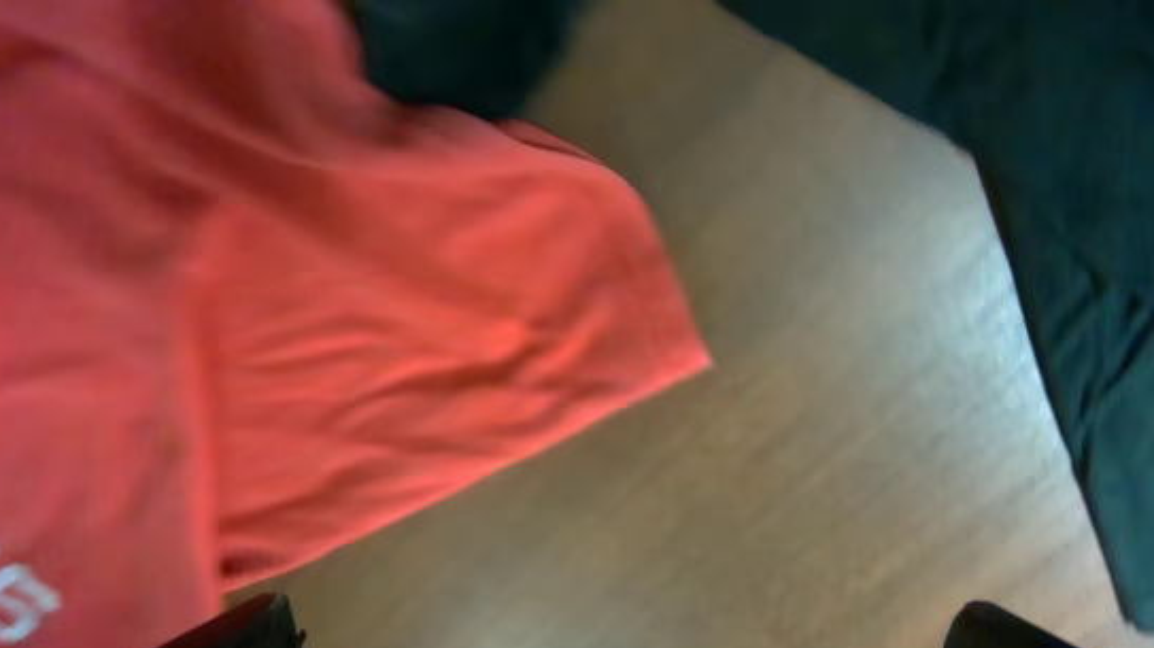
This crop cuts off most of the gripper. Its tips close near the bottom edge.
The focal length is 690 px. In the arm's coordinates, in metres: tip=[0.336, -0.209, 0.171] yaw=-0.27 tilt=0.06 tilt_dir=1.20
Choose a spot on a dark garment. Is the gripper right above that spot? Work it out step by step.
Dark garment: at (460, 54)
Where the gripper would land: (621, 301)
Error right in the picture ~ -0.053 m
Error up in the picture ~ 0.085 m
Picture right, in the arm's axes = (cos(yaw), sin(yaw)) = (cos(-0.27), sin(-0.27)) = (0.964, -0.267)
Picture up, in the arm's axes = (-sin(yaw), cos(yaw)) = (0.267, 0.964)
Move = error right * picture right + error up * picture up = -0.053 * (0.964, -0.267) + 0.085 * (0.267, 0.964) = (-0.028, 0.096) m
Goal = tip + move = (0.336, -0.209) + (-0.028, 0.096) = (0.308, -0.113) m
Distance to move = sqrt((-0.028)**2 + 0.096**2) = 0.100 m
Lined up (within 0.02 m)? 0.100 >= 0.02, so no
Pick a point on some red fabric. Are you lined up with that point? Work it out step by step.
Red fabric: at (313, 294)
Where the gripper would land: (621, 301)
Error right in the picture ~ -0.117 m
Error up in the picture ~ 0.002 m
Picture right, in the arm's axes = (cos(yaw), sin(yaw)) = (cos(-0.27), sin(-0.27)) = (0.964, -0.267)
Picture up, in the arm's axes = (-sin(yaw), cos(yaw)) = (0.267, 0.964)
Move = error right * picture right + error up * picture up = -0.117 * (0.964, -0.267) + 0.002 * (0.267, 0.964) = (-0.112, 0.033) m
Goal = tip + move = (0.336, -0.209) + (-0.112, 0.033) = (0.224, -0.176) m
Distance to move = sqrt((-0.112)**2 + 0.033**2) = 0.117 m
Lined up (within 0.02 m)? 0.117 >= 0.02, so no
